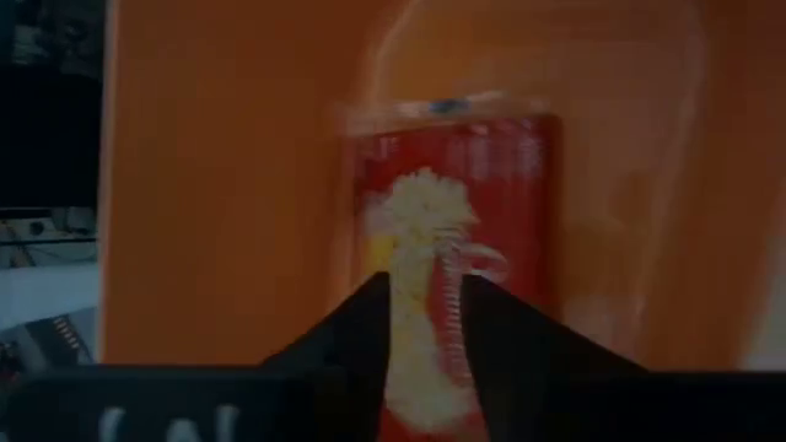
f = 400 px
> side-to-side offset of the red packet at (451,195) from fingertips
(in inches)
0.4 inches right
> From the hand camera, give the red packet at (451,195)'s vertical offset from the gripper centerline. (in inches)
0.6 inches up
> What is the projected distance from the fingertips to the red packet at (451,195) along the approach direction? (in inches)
1.9 inches
